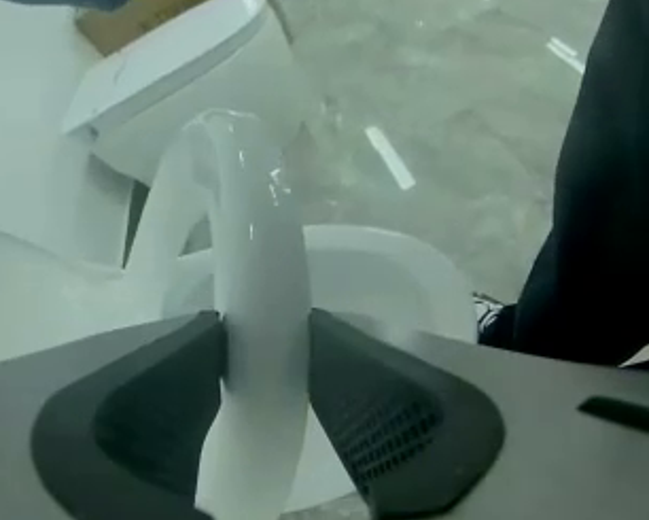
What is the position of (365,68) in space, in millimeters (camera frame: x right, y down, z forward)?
(179, -689, 1053)

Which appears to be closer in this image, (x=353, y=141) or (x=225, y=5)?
(x=225, y=5)

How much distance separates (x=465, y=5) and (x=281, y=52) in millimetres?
906

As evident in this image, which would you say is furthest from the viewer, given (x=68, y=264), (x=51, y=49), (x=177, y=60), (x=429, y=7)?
(x=429, y=7)

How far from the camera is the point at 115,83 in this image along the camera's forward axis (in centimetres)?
62.4

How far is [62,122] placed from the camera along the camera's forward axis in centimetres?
62.0

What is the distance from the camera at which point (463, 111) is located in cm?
89.8

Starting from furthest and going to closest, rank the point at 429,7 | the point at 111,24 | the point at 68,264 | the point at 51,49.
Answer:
the point at 429,7 > the point at 111,24 > the point at 51,49 > the point at 68,264

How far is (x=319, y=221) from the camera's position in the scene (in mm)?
900

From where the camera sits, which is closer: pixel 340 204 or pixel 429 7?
pixel 340 204

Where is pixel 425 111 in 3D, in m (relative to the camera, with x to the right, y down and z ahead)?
(0.333, -0.445, 0.933)

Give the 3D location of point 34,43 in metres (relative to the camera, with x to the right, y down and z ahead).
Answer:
(-0.984, -0.677, 0.636)

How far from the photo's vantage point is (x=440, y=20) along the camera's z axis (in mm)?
1046

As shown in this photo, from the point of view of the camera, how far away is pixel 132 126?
70.4 centimetres

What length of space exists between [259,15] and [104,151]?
1.952ft

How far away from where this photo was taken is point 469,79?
92.6 centimetres

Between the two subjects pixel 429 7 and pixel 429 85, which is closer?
pixel 429 85

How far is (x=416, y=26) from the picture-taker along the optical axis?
3.499ft

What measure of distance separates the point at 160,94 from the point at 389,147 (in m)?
0.671

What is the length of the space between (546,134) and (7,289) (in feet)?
4.024

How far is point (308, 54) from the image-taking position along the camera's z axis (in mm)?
1171

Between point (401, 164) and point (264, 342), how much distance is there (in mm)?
868

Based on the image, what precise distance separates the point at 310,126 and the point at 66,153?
842 mm
